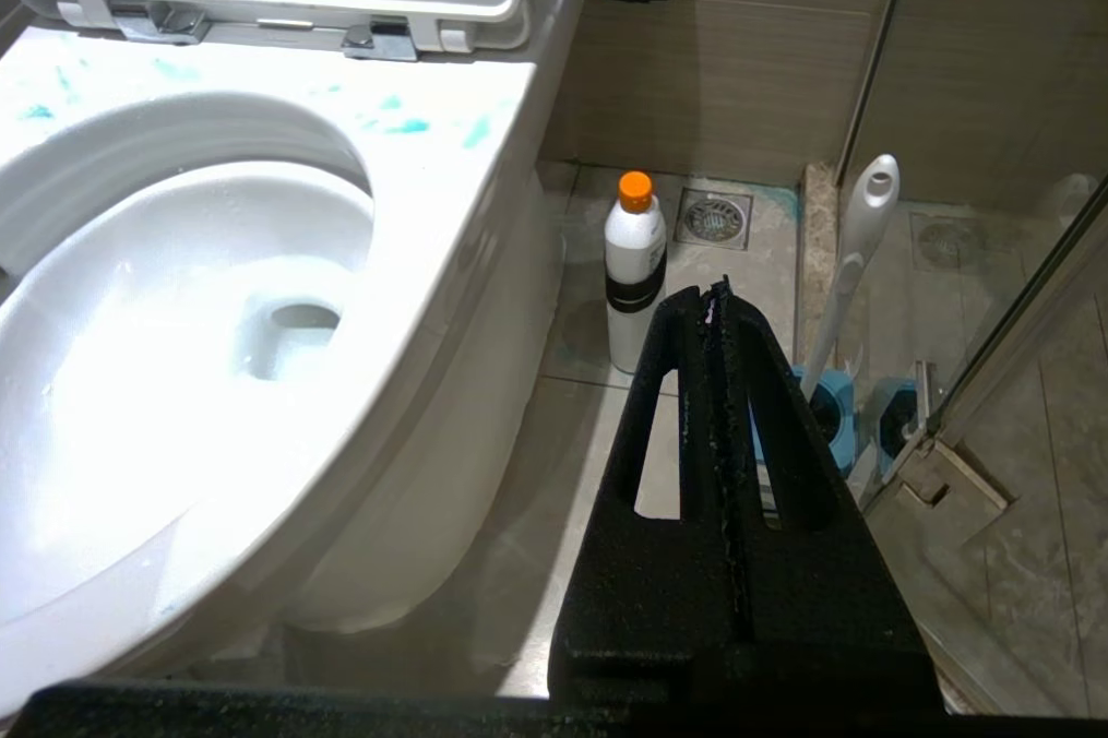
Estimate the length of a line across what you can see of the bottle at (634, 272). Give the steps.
Actual size ≈ 6.1 cm
Opposite edges: (606, 272), (665, 272)
Size in pixels = 665 - 606 = 59 px
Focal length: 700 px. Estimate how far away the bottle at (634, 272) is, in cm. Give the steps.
Depth = focal length * actual size / size in pixels = 700 * 6.1 / 59 = 72.4 cm
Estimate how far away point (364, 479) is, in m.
0.407
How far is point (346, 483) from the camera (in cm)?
38.3
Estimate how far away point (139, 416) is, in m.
0.529
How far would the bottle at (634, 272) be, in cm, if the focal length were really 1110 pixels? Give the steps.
Depth = focal length * actual size / size in pixels = 1110 * 6.1 / 59 = 114.8 cm
